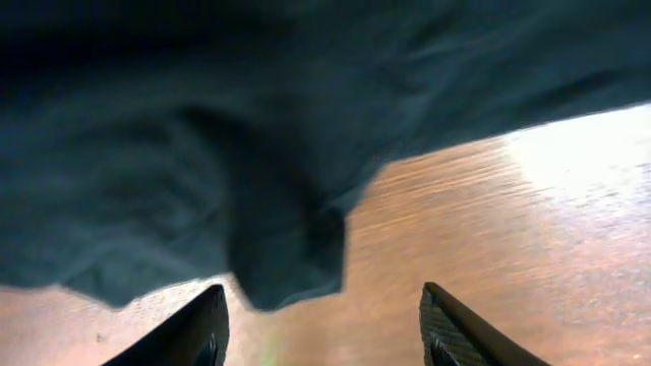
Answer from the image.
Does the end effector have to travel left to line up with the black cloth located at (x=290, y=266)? Yes.
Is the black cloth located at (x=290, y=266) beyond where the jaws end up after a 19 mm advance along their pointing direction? Yes.
